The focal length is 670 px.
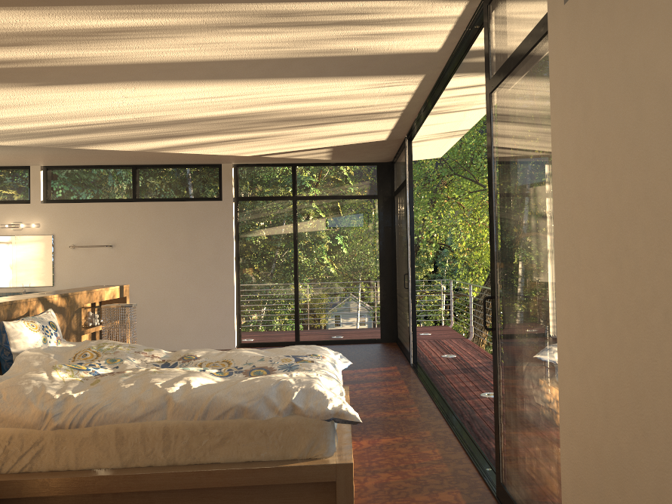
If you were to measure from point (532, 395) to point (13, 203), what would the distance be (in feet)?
27.4

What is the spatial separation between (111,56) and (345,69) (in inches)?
56.5

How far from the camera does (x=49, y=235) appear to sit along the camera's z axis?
9081 mm

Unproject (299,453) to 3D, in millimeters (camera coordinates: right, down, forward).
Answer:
(-169, 934, 3143)

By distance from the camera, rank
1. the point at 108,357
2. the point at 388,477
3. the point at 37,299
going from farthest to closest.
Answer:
the point at 37,299 > the point at 108,357 > the point at 388,477

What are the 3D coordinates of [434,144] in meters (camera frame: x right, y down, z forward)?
(1.23, -1.35, 8.27)

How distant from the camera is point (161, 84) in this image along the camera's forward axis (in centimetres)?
390

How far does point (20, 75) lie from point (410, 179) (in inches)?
182

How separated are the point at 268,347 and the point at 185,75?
5.78 m

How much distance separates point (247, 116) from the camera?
504cm

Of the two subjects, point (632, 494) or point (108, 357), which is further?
point (108, 357)

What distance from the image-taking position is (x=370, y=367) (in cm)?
724

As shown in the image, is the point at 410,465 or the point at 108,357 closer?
the point at 410,465

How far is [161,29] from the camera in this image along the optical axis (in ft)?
10.0

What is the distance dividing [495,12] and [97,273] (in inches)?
288

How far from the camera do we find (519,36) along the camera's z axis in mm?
2637

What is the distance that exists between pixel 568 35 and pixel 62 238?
831 cm

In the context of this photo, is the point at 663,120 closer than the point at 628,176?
Yes

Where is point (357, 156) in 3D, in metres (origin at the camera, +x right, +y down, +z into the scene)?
(0.26, -1.17, 8.13)

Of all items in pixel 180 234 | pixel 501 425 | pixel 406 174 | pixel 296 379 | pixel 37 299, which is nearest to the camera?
pixel 501 425

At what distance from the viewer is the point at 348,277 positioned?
918 cm

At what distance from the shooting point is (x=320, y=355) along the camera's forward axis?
13.9 ft

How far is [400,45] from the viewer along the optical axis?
3.83m
